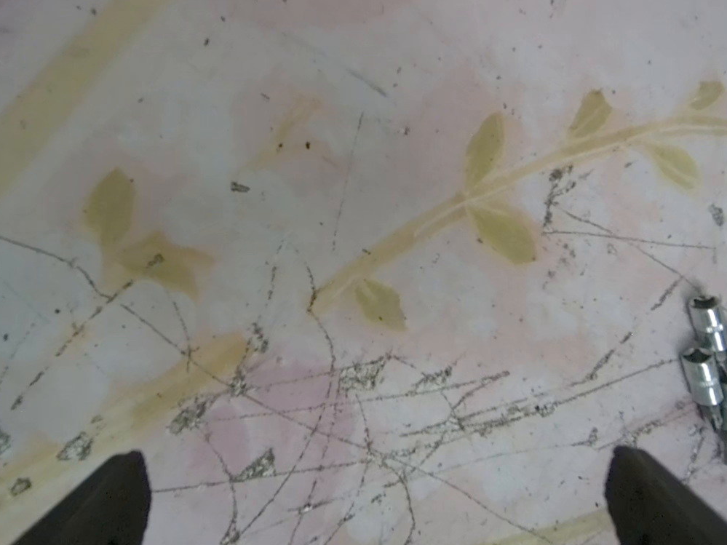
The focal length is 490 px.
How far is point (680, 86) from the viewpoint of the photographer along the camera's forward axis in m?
0.18

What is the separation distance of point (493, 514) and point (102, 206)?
0.15 m

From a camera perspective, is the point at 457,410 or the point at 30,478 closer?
the point at 30,478

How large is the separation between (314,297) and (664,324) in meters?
0.14

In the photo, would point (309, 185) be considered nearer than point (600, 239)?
Yes

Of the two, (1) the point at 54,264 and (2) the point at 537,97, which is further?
(2) the point at 537,97

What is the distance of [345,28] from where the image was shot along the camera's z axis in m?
0.14

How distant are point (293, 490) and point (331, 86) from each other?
0.375ft

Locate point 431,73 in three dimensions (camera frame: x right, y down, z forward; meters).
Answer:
(0.022, -0.061, 0.151)

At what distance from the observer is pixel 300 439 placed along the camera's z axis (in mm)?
156

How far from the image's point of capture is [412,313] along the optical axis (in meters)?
0.16

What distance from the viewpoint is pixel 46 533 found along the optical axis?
80 millimetres

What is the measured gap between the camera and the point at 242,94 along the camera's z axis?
13.7 centimetres

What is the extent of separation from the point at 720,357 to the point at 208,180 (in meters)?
0.20

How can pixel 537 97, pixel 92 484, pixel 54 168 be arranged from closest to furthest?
pixel 92 484
pixel 54 168
pixel 537 97

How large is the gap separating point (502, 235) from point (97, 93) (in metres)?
0.13

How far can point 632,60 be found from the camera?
6.76 inches

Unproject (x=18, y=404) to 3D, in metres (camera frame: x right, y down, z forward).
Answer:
(-0.088, 0.030, 0.134)

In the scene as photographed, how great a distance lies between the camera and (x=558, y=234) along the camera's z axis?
17.2cm

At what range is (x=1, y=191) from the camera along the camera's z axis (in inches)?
4.93

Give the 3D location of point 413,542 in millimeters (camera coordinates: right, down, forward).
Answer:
(17, 80, 171)

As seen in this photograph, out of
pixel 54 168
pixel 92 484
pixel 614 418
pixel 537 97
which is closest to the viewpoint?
pixel 92 484

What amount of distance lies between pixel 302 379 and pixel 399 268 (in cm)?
4.3
